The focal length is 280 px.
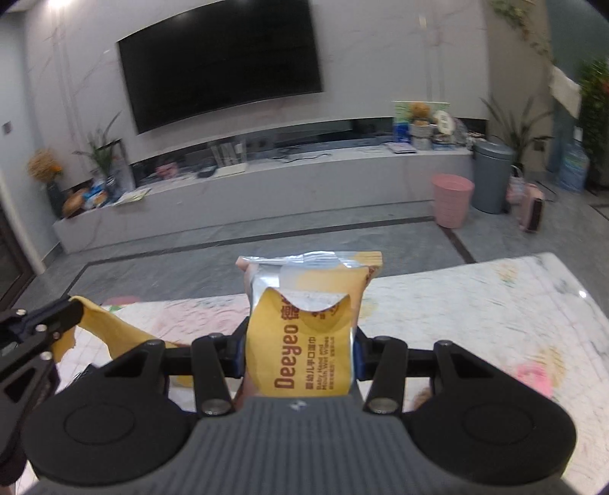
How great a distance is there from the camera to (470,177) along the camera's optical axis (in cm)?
150.7

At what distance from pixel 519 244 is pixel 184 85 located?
6.648 ft

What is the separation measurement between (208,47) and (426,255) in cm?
158.1

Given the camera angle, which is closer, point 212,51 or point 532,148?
point 212,51

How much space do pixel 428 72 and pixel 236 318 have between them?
178.5 cm

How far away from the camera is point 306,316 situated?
0.362ft

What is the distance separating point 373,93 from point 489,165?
798 millimetres

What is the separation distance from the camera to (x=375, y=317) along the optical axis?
453mm

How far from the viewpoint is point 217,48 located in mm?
1227

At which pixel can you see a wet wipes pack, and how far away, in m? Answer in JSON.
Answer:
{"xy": [305, 324], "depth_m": 0.109}

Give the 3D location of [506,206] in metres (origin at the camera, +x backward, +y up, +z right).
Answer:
(-1.406, 0.311, 1.259)

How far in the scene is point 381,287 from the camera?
0.509 meters

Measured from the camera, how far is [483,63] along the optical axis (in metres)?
1.286

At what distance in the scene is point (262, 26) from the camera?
1.163 m

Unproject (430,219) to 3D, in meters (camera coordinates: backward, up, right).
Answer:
(-1.431, 0.200, 0.700)

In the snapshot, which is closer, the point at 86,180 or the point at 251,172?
the point at 251,172

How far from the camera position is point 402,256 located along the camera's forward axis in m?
1.220
